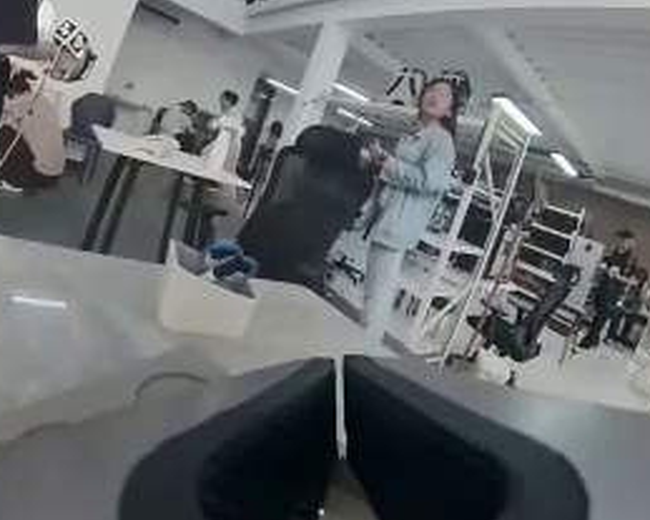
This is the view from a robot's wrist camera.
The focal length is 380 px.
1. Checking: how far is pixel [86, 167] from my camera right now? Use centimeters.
317.6 centimeters, roughly.
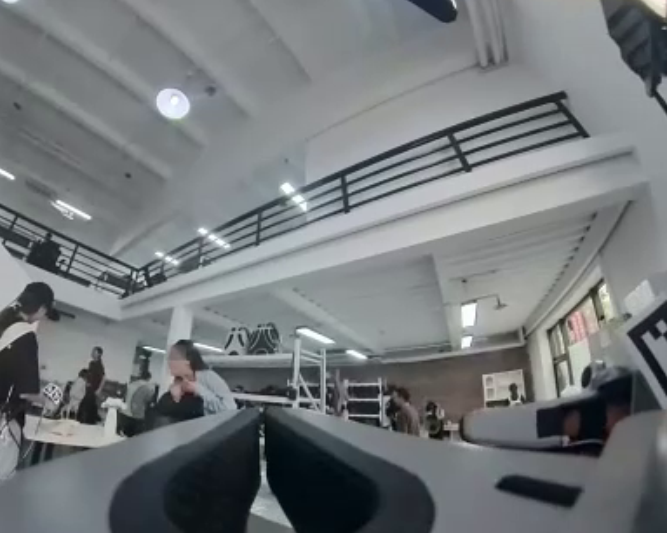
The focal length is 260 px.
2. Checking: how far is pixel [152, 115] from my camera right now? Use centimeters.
398.0 centimeters, roughly.
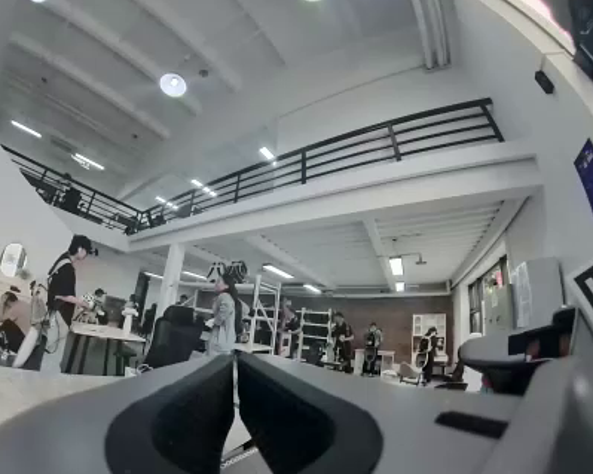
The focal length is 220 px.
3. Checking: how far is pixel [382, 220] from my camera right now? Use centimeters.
322.3 centimeters, roughly.
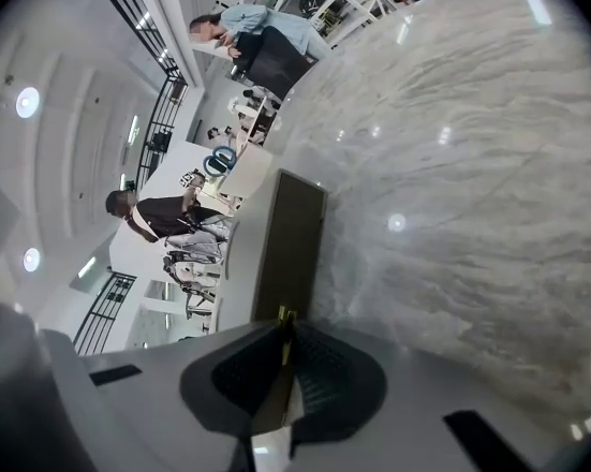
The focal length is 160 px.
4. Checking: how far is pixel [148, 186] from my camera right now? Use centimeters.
282.5 centimeters, roughly.
